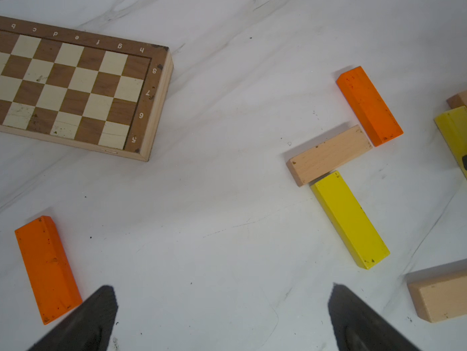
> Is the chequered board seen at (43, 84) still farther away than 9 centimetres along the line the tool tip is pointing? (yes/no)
yes
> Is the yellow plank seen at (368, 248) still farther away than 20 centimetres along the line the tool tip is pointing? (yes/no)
no
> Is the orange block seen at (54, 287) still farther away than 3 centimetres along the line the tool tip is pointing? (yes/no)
yes
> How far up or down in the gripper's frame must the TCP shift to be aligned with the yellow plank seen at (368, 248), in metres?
0.072 metres down
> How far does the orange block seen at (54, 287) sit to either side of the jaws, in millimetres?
155 millimetres to the left
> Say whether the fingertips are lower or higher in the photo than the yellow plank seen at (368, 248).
lower
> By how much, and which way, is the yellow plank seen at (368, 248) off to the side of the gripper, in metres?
0.139 metres to the right
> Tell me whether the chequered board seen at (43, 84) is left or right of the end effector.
left
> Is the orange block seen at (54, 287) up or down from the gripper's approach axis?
down
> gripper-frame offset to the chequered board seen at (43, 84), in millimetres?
192 millimetres to the left / 58 millimetres up / 191 millimetres forward
